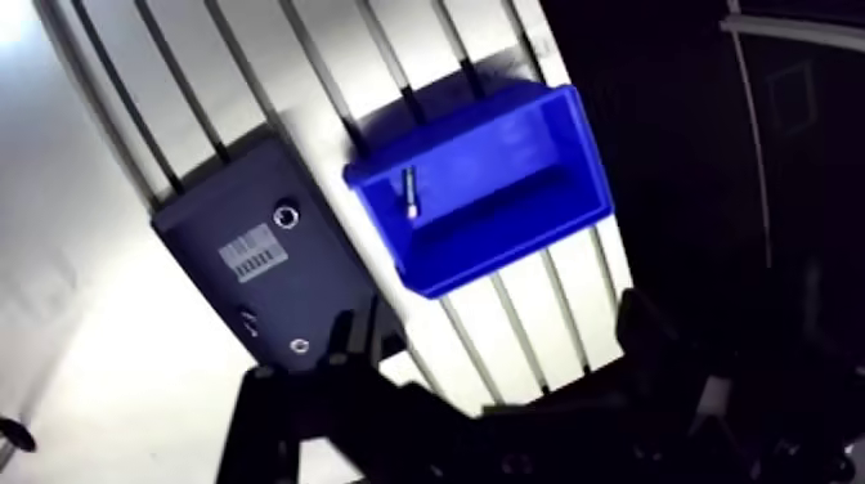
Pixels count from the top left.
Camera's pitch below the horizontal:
65°
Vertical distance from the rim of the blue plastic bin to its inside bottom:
7.1 cm
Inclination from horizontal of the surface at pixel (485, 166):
2°
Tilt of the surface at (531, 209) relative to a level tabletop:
82°
